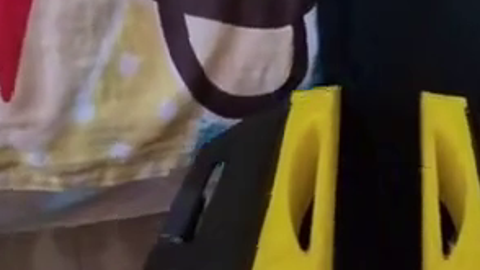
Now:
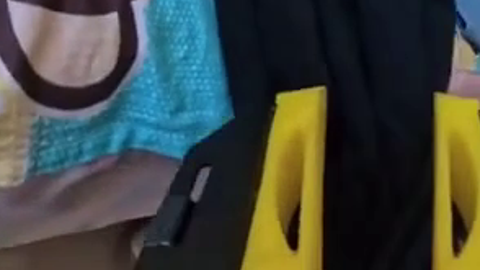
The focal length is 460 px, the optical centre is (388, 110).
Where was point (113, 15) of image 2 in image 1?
[287, 28]
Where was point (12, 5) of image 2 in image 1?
[189, 19]
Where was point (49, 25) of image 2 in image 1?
[227, 39]
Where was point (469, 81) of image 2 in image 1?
out of view
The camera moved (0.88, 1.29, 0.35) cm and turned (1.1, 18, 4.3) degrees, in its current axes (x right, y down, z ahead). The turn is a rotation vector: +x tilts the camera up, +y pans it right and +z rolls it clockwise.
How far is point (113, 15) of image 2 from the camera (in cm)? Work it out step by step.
Same point in image 1: (287, 28)
Lens distortion: too large to triangulate
Depth by eye ~ 16.6 cm
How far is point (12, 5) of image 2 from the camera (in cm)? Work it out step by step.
Same point in image 1: (189, 19)
Lens distortion: too large to triangulate
Depth by eye ~ 12.5 cm
